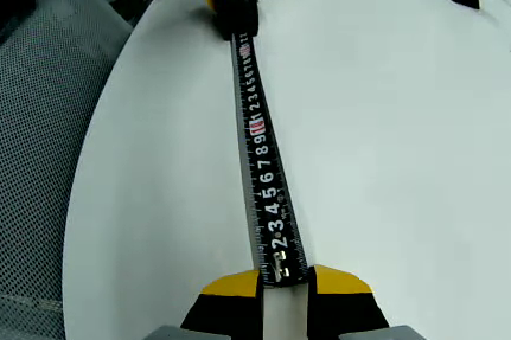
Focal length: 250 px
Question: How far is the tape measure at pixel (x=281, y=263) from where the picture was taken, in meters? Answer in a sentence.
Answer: The tape measure at pixel (x=281, y=263) sits 0.116 meters from the camera.

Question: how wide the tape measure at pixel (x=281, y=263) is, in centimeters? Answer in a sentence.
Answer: Side to side, the width of the tape measure at pixel (x=281, y=263) is about 2.4 centimeters.

